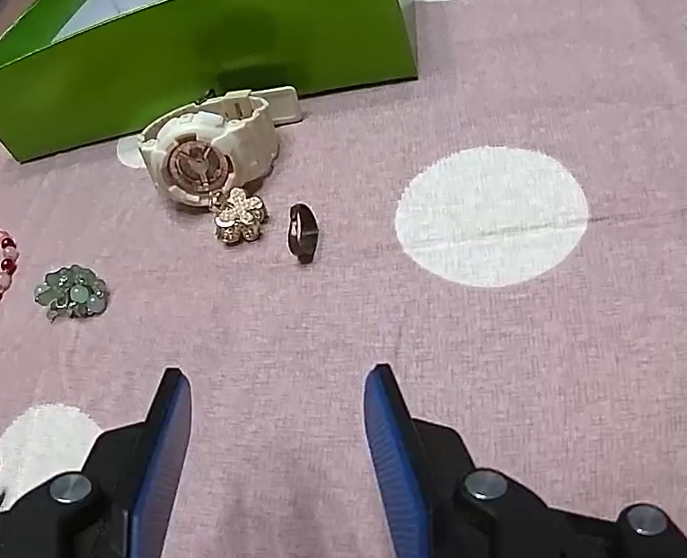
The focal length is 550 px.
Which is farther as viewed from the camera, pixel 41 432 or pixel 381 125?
pixel 381 125

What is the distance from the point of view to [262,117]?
0.23 metres

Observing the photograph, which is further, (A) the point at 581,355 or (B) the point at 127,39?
(B) the point at 127,39

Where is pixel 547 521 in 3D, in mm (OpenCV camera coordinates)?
(31, 36, 73)

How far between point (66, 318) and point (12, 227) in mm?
104

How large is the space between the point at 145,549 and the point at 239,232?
0.16 meters

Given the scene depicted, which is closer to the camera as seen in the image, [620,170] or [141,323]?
[620,170]

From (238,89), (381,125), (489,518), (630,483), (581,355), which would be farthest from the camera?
(238,89)

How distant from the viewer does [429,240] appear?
199mm

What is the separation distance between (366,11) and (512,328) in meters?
0.15

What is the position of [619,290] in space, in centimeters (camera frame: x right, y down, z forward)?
(9.1, 0.5, 16.6)

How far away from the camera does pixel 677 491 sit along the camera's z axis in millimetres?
125

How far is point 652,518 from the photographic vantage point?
0.07 m

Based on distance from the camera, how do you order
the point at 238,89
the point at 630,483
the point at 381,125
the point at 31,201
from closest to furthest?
the point at 630,483
the point at 381,125
the point at 238,89
the point at 31,201

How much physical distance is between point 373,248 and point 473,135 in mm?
69

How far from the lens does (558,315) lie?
0.551 feet

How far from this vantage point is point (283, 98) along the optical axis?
0.26 meters

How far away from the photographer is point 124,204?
265 millimetres

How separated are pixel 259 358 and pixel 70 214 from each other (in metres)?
0.16

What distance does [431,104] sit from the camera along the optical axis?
245 mm

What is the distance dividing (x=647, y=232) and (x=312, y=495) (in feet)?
0.46

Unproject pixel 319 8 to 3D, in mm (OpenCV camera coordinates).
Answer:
(-9, -121, 228)

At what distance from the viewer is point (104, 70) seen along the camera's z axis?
10.29 inches
